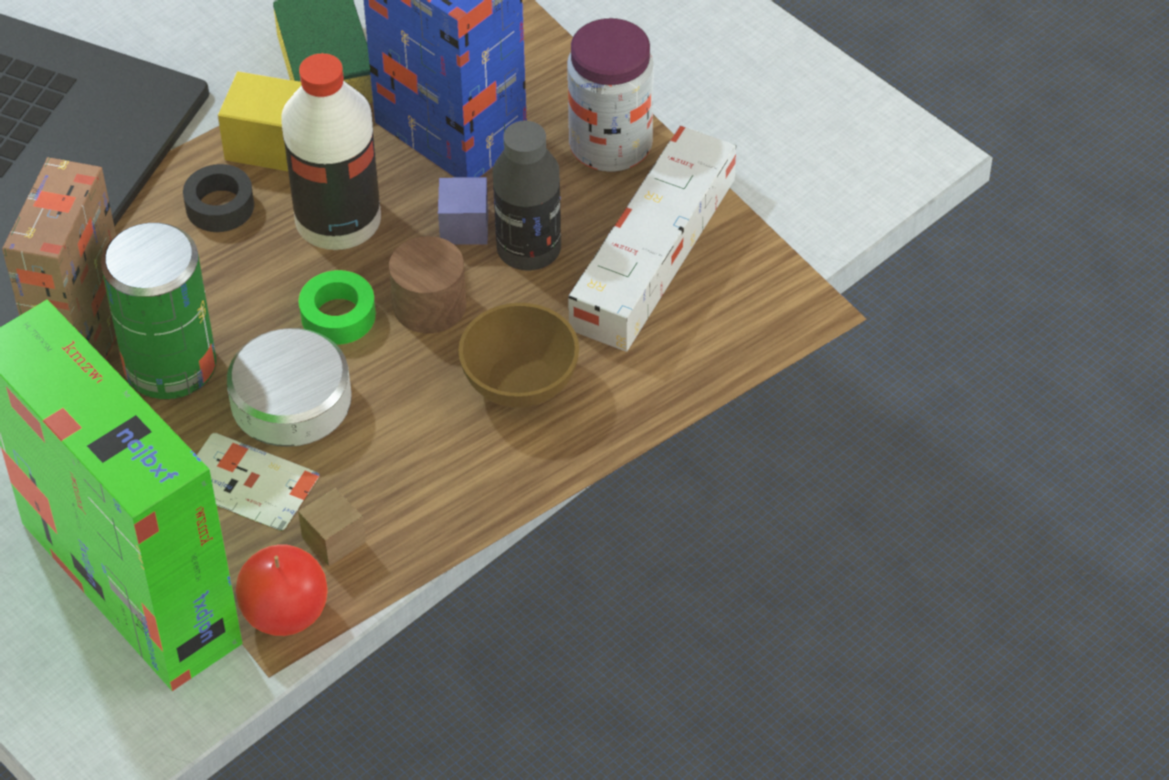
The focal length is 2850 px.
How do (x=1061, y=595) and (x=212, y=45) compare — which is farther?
(x=1061, y=595)

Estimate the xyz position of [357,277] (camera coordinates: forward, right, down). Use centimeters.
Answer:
(206.3, -16.4, -8.2)

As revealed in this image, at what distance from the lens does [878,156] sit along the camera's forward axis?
84.97 inches

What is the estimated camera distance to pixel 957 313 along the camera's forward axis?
3020 millimetres

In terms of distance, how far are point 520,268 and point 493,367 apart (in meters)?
0.096

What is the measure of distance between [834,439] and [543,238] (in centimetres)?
91.1

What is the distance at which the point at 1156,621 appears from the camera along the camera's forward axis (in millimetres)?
2778

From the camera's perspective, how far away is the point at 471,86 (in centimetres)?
206.8

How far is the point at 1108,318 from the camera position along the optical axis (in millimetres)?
3014

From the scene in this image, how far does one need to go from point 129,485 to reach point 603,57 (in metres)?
0.540

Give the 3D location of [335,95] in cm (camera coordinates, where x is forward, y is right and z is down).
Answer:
(200.9, -17.5, -20.7)

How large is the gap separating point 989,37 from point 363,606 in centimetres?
159.2

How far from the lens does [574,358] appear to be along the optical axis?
1.993m

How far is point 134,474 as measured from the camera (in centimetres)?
173.5

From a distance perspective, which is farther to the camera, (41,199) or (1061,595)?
(1061,595)

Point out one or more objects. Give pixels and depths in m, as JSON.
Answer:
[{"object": "can", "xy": [289, 387], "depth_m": 1.981}, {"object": "cylinder", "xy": [427, 284], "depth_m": 2.024}]

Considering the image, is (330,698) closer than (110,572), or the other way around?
(110,572)

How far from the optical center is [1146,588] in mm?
2802
